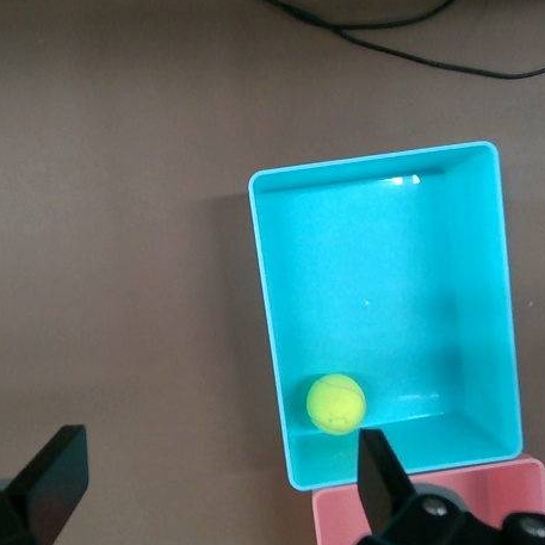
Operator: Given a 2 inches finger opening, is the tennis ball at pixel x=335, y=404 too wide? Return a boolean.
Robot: True
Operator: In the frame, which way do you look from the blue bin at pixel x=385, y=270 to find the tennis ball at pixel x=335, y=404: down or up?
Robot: down
